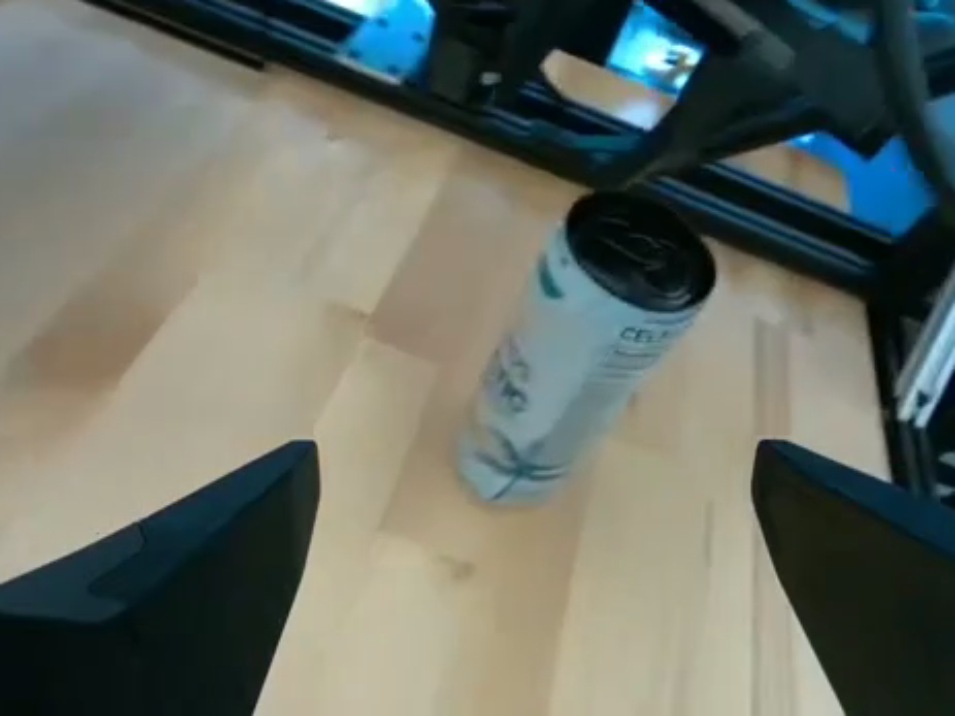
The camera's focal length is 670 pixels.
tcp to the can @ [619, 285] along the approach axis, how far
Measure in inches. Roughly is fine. Around 4in.
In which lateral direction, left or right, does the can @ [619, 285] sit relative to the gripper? Right.
